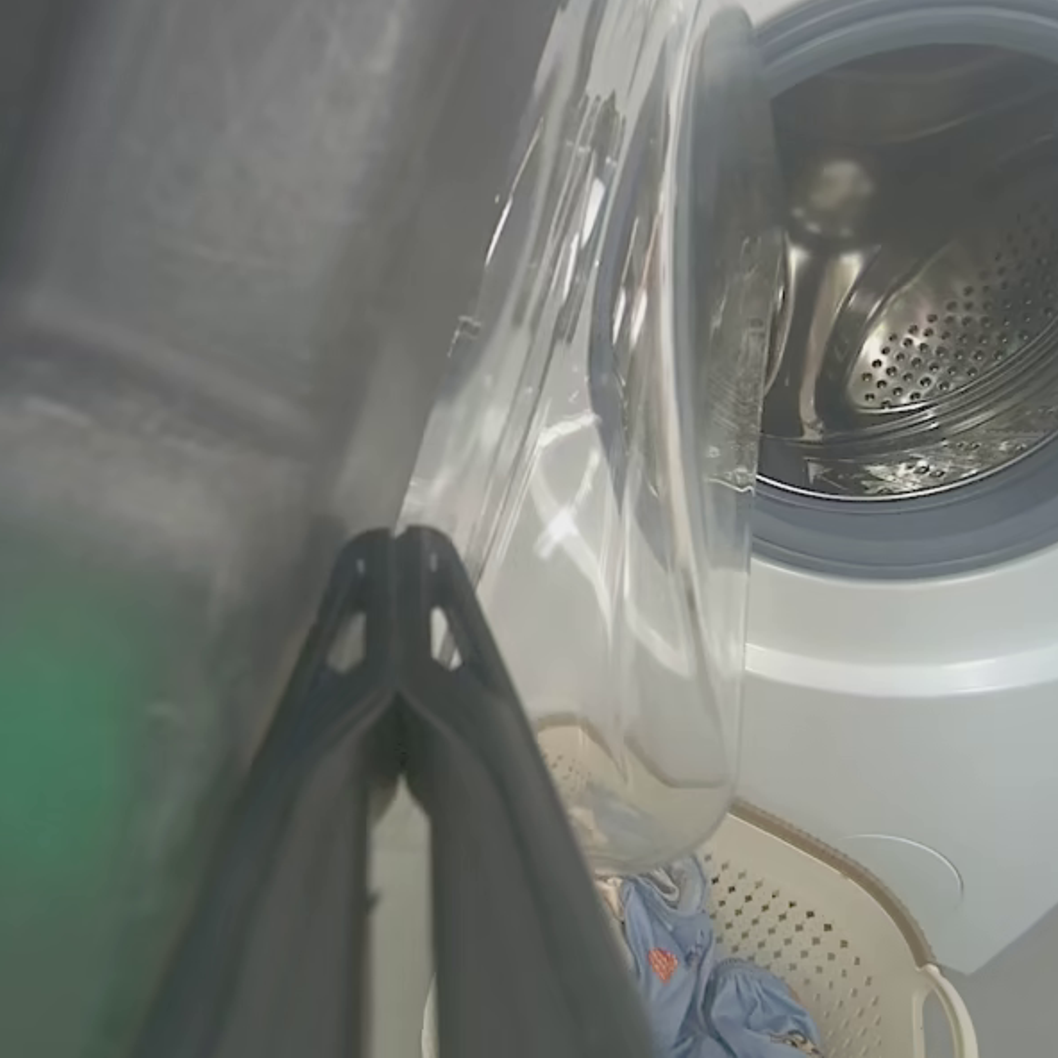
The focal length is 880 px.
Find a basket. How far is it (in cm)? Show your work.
Pixel: (808, 917)
Edges: (793, 991), (891, 897)
Apparent size = sqrt((891 - 793)^2 + (991 - 897)^2) = 136 px
True size: about 8.9 cm
Distance from the camera = focal length * true size / apparent size = 880 * 8.9 / 136 = 57.6 cm
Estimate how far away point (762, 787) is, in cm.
61.7
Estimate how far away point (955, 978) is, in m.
0.64
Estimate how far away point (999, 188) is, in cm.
44.1
